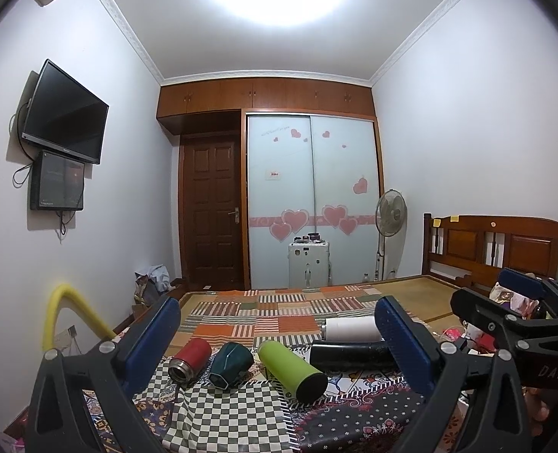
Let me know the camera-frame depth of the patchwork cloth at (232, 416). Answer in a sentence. The scene depth at the patchwork cloth at (232, 416) is 0.9 feet.
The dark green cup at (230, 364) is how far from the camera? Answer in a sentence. The camera sees the dark green cup at (230, 364) at a depth of 1.2 feet.
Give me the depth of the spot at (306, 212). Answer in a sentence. The distance between the lens and the spot at (306, 212) is 8.0 feet.
